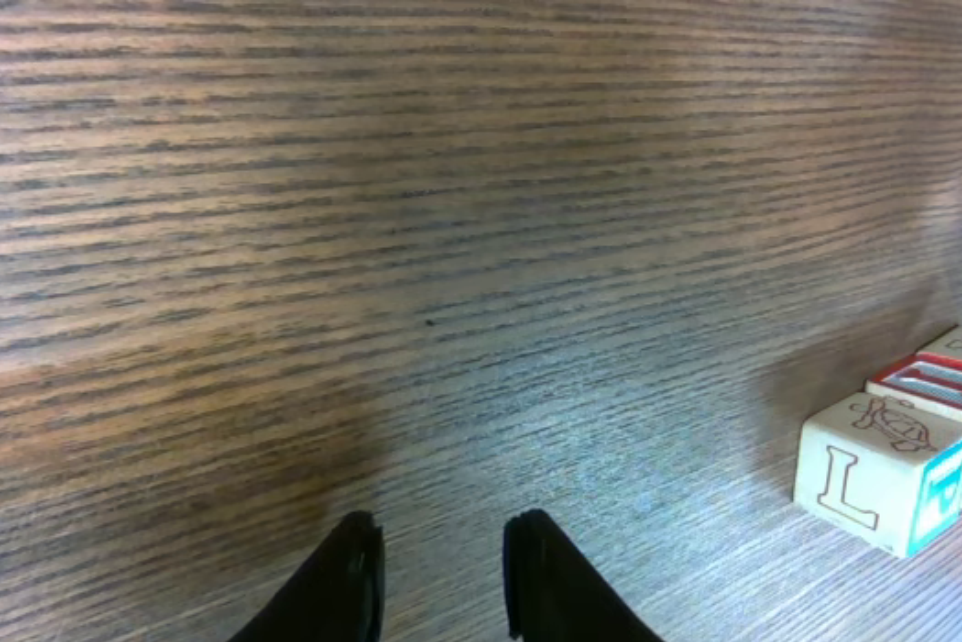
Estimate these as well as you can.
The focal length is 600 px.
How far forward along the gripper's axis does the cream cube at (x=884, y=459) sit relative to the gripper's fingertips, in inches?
2.1 inches
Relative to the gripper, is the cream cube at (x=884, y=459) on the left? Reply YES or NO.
NO
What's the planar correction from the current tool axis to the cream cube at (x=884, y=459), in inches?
right: 4.5 inches, down: 1.0 inches
